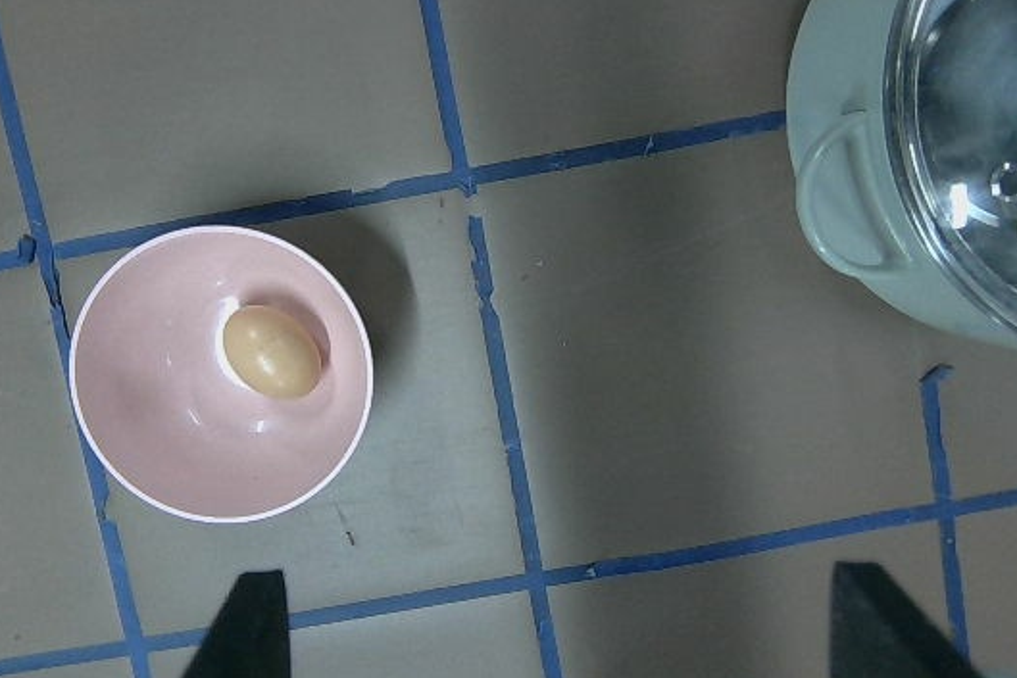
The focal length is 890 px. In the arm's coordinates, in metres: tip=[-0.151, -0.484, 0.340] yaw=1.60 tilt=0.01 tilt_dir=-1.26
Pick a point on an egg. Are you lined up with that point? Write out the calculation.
Egg: at (272, 350)
Going straight down, the gripper lands at: (512, 308)
Error right in the image ≈ -0.126 m
Error up in the image ≈ -0.014 m
Image right, in the arm's axes = (cos(yaw), sin(yaw)) = (cos(1.60), sin(1.60)) = (-0.029, 1.000)
Image up, in the arm's axes = (-sin(yaw), cos(yaw)) = (-1.000, -0.029)
Move = error right × image right + error up × image up = -0.126 × (-0.029, 1.000) + (-0.014) × (-1.000, -0.029) = (0.018, -0.126) m
Goal = tip + move = (-0.151, -0.484) + (0.018, -0.126) = (-0.133, -0.610) m
Distance to move = √(0.018² + (-0.126)²) = 0.127 m
Lined up (within 0.02 m)? 0.127 ≥ 0.02, so no
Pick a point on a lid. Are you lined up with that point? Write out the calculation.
Lid: at (989, 91)
Going straight down, the gripper lands at: (512, 308)
Error right in the image ≈ 0.241 m
Error up in the image ≈ 0.114 m
Image right, in the arm's axes = (cos(yaw), sin(yaw)) = (cos(1.60), sin(1.60)) = (-0.029, 1.000)
Image up, in the arm's axes = (-sin(yaw), cos(yaw)) = (-1.000, -0.029)
Move = error right × image right + error up × image up = 0.241 × (-0.029, 1.000) + 0.114 × (-1.000, -0.029) = (-0.121, 0.238) m
Goal = tip + move = (-0.151, -0.484) + (-0.121, 0.238) = (-0.272, -0.246) m
Distance to move = √((-0.121)² + 0.238²) = 0.267 m
Lined up (within 0.02 m)? 0.267 ≥ 0.02, so no
